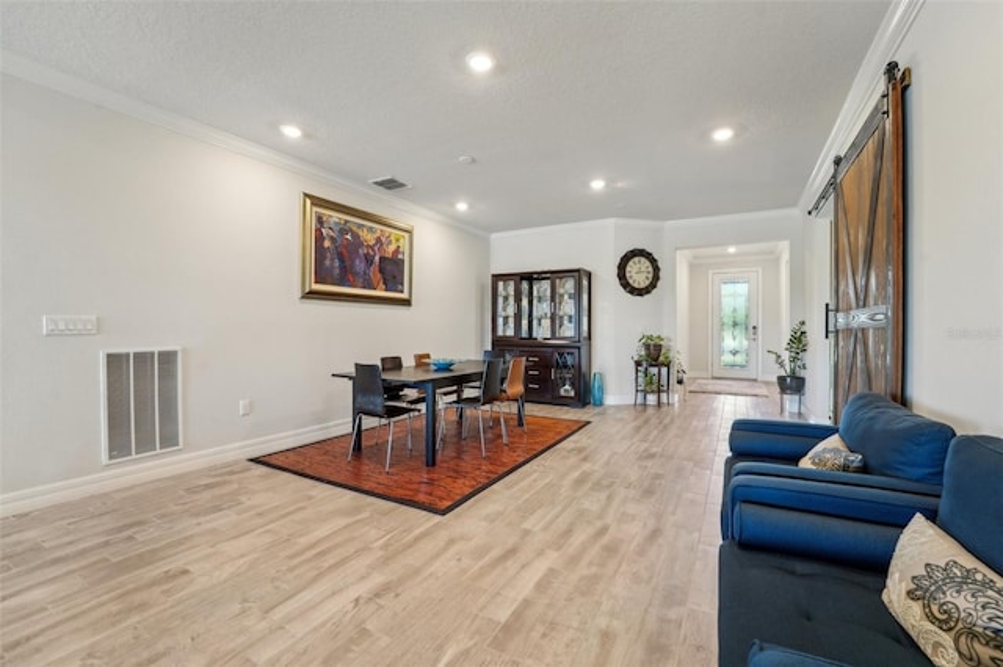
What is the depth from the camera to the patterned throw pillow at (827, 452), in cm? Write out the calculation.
Opposite edges: (799, 460), (864, 466)
Physical size parallel to the image plane: about 26.1 cm
Size in pixels = sqrt((864 - 799)^2 + (466 - 460)^2) = 65 px
Focal length: about 440 px
Distance = focal length * physical size / size in pixels = 440 * 26.1 / 65 = 176.7 cm
